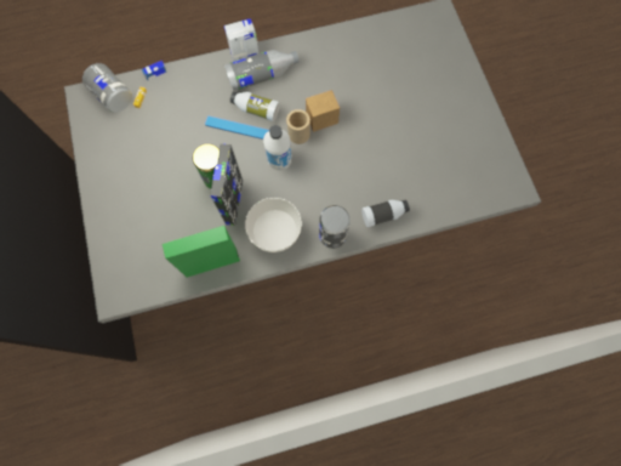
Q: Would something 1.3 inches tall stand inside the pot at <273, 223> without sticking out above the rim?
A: Yes.
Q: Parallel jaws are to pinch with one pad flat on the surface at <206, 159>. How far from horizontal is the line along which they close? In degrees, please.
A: Roughly 90°.
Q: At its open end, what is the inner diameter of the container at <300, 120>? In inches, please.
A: Roughly 1.8 inches.
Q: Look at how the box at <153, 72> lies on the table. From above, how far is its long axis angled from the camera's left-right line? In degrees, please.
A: Roughly 29°.
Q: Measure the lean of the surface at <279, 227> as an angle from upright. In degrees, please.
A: Roughly 90°.
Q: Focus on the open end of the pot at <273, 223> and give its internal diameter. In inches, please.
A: Roughly 4.9 inches.
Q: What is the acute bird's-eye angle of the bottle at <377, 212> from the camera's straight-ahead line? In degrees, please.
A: Roughly 74°.
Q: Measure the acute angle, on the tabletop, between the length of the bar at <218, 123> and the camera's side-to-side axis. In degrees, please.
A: Roughly 15°.
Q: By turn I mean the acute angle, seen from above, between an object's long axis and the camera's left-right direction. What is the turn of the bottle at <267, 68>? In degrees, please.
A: Roughly 20°.
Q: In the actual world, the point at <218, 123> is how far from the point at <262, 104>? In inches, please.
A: Roughly 4.9 inches.
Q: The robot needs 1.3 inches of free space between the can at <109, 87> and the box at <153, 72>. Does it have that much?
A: Yes.
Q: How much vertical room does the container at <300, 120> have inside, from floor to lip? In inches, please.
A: Roughly 2.8 inches.
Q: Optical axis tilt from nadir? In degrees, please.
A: Roughly 18°.
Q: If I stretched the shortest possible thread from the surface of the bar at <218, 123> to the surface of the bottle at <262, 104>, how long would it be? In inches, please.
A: Roughly 1.0 inches.
